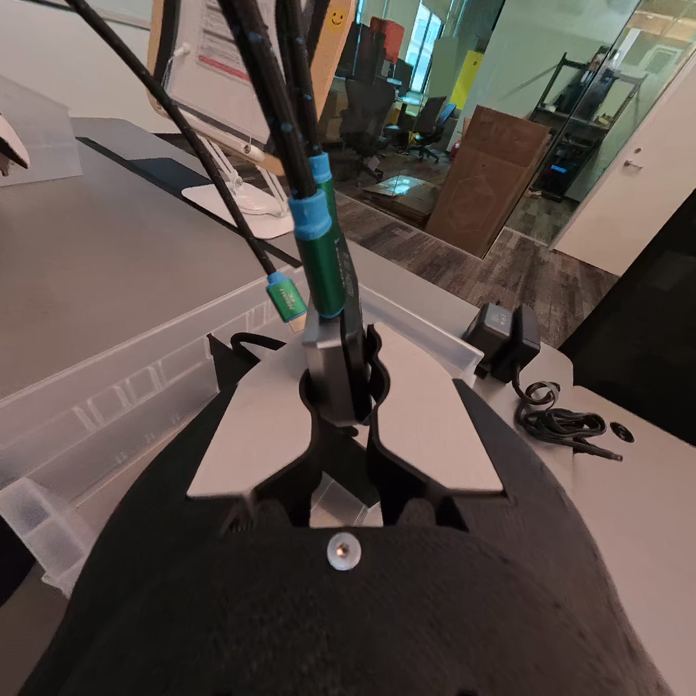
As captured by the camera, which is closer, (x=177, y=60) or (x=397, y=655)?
(x=397, y=655)

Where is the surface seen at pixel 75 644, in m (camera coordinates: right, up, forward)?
(-0.040, -0.044, 0.043)

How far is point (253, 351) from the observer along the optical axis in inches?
9.38

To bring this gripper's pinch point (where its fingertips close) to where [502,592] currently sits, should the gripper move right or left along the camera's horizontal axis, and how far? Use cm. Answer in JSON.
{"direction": "right", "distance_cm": 2.5}

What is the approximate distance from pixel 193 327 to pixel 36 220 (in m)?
0.404

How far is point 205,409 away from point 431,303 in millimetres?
482

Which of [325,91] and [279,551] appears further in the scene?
[325,91]

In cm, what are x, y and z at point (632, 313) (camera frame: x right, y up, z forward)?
(52.2, 6.4, 53.6)

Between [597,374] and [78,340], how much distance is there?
0.829 m

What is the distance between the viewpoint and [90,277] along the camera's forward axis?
1.199ft

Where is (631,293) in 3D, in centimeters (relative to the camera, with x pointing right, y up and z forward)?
(51.3, 9.9, 52.9)

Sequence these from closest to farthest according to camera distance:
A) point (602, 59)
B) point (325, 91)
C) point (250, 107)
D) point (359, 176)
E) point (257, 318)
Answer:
1. point (257, 318)
2. point (325, 91)
3. point (250, 107)
4. point (359, 176)
5. point (602, 59)

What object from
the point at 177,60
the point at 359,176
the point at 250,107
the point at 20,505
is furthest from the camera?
the point at 359,176

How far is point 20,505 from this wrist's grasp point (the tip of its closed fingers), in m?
0.207

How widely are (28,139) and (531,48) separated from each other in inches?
263.92

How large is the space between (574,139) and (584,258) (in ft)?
8.695

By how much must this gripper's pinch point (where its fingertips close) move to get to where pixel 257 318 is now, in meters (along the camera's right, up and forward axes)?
(-0.089, 0.022, 0.149)

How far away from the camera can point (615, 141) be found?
13.536ft

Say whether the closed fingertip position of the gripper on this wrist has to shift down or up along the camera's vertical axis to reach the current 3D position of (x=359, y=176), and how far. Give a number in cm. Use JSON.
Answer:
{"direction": "up", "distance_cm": 207.5}

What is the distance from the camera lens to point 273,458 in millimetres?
71

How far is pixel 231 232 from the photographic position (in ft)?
1.711

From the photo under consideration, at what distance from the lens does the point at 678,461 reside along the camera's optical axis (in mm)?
419

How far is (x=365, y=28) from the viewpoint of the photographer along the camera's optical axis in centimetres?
355.6

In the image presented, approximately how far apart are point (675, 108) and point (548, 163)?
2.346 meters

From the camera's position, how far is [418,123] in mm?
4370

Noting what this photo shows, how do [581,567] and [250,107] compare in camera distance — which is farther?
[250,107]

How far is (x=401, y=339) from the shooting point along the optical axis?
117 millimetres
